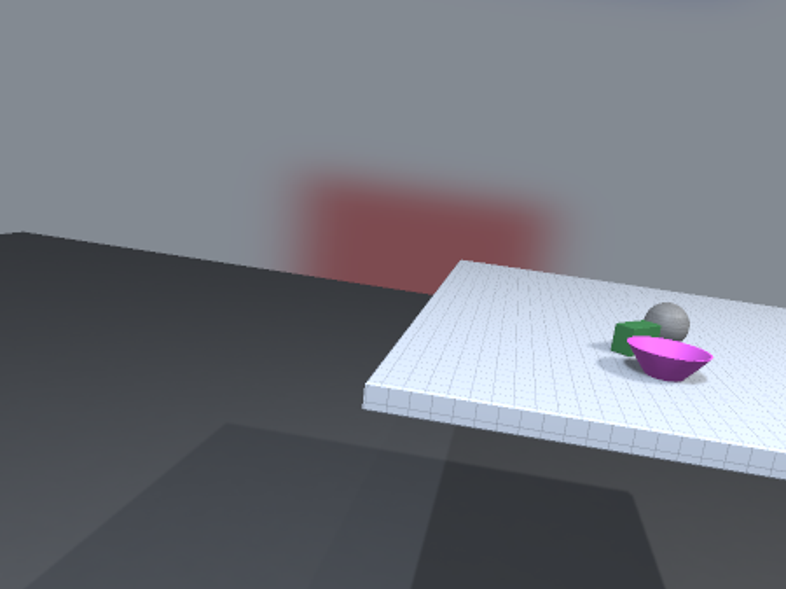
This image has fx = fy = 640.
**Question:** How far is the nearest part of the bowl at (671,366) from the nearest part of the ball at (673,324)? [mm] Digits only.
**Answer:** 88

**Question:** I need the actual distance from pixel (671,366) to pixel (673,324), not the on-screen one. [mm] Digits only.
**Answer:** 186

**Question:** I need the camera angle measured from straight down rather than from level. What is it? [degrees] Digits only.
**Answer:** 79

